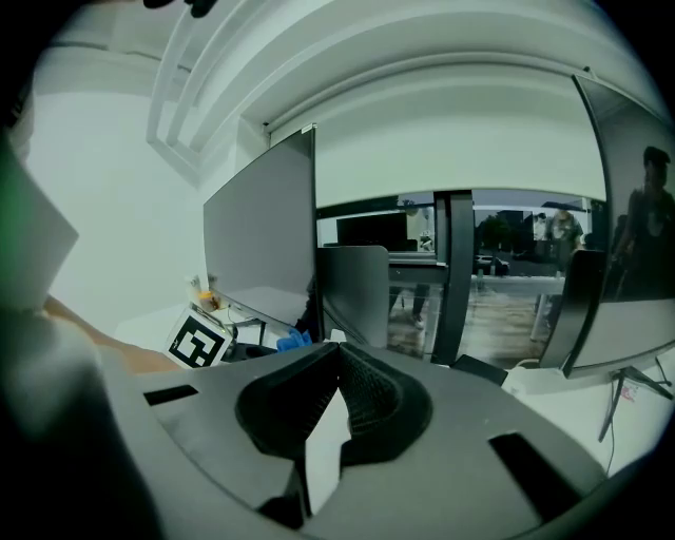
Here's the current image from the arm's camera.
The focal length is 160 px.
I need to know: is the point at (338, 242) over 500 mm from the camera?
yes
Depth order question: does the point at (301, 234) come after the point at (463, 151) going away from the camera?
no
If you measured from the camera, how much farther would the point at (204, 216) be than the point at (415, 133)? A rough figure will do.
approx. 99 mm
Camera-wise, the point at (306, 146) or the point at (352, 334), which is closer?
the point at (306, 146)
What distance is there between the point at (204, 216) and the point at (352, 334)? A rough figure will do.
approx. 712 mm
